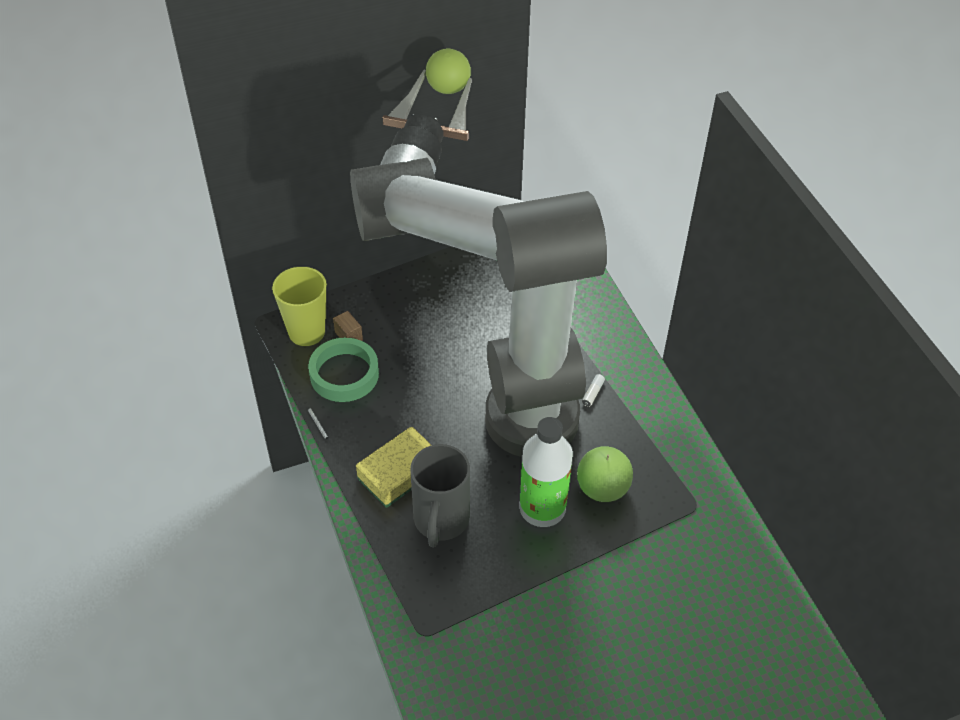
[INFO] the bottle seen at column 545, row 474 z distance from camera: 143 cm
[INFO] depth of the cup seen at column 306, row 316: 165 cm
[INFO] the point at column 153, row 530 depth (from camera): 241 cm
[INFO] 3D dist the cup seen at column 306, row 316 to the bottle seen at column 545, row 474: 44 cm
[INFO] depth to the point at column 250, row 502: 245 cm
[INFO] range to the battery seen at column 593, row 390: 165 cm
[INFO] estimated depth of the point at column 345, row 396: 164 cm
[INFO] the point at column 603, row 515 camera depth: 154 cm
